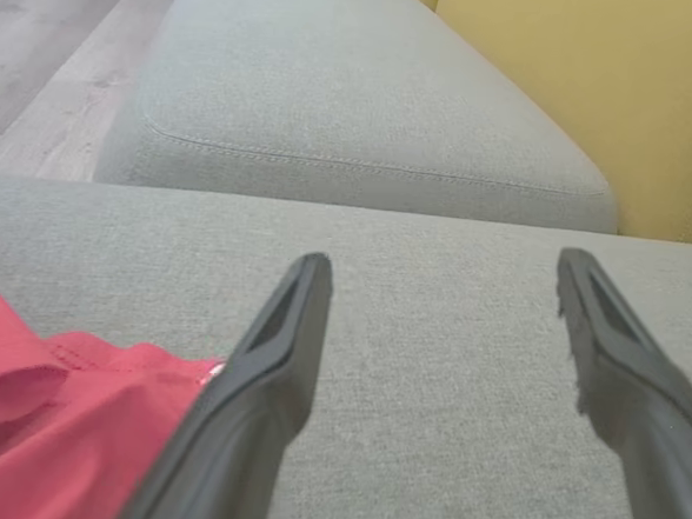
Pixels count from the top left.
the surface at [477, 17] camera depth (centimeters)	120
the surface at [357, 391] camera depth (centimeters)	25
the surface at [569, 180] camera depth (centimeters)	62
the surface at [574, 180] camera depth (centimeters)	63
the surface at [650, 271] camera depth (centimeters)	40
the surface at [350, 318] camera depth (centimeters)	29
